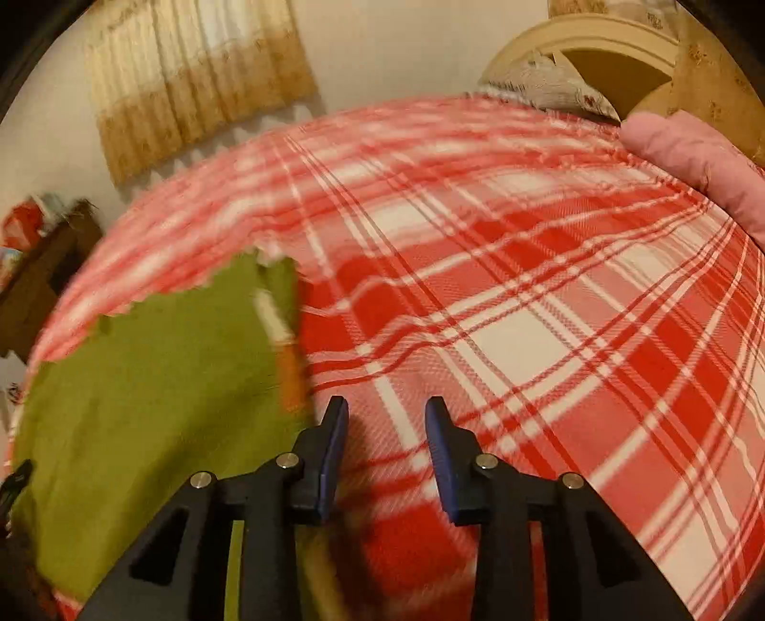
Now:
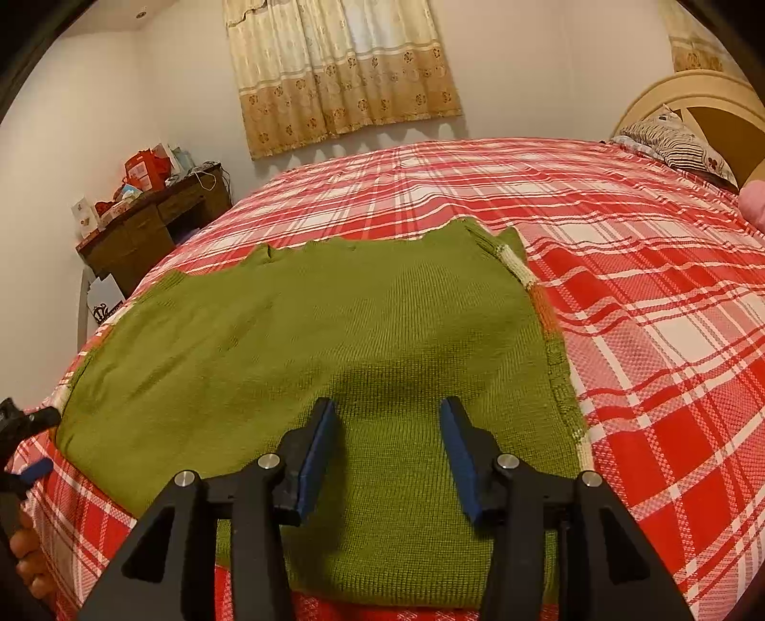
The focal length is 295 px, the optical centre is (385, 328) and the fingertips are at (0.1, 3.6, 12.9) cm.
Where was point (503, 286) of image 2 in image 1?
[253, 347]
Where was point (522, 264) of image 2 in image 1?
[272, 314]
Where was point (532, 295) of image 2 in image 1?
[274, 359]
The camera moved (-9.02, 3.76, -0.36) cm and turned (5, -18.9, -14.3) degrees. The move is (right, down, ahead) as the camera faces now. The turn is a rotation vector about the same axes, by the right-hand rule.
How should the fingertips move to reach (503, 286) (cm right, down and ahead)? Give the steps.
In image 1: (253, 347)
Lens distortion: too large to triangulate
Depth: about 14.8 cm
Right of the camera: about 6.3 cm
Down from the camera: about -2.2 cm
Offset = (right, down, depth) - fingertips = (6.3, -2.2, 14.8) - (0.1, 3.6, 12.9) = (6.2, -5.8, 1.9) cm
If I closed now, would that point be between the fingertips? no
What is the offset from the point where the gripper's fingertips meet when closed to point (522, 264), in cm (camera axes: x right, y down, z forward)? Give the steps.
In image 1: (272, 314)
Lens distortion: too large to triangulate
Depth: about 15.6 cm
Right of the camera: about 8.0 cm
Down from the camera: about -3.8 cm
Offset = (right, down, depth) - fingertips = (8.0, -3.8, 15.6) - (0.1, 3.6, 12.9) = (7.9, -7.4, 2.7) cm
If I closed now, would that point be between the fingertips? no
